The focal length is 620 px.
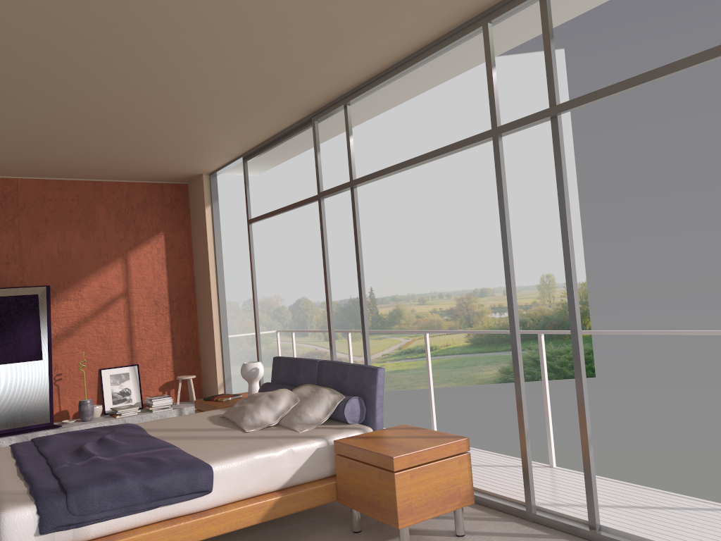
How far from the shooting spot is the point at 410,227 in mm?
24569

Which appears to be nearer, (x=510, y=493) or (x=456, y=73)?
(x=510, y=493)

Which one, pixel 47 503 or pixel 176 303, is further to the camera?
pixel 176 303

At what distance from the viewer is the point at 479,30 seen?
13.2 ft

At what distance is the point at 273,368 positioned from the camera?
224 inches

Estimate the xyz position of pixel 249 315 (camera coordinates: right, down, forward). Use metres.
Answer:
(-4.46, 1.83, 25.14)

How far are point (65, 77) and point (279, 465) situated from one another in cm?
308

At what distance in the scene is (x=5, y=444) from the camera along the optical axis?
6520mm

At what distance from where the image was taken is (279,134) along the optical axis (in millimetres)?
6297

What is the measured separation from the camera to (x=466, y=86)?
24.5m

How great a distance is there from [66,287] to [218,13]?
16.4 ft

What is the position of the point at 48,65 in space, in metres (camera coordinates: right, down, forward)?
(-2.09, -1.38, 4.19)

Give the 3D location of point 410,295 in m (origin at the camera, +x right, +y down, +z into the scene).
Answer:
(1.97, 0.98, 24.48)

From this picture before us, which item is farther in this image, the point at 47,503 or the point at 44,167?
the point at 44,167

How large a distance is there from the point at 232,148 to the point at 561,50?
21.0 metres

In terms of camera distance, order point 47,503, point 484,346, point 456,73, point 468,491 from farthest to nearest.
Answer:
1. point 484,346
2. point 456,73
3. point 468,491
4. point 47,503

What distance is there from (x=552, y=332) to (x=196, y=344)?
17.1ft

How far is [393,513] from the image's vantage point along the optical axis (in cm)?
340

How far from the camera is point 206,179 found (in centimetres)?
795

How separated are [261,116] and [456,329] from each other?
19.5 m

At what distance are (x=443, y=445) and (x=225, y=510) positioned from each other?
1289 mm

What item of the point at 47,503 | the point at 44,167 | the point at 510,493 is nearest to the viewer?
the point at 47,503

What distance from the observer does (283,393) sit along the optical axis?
464 cm
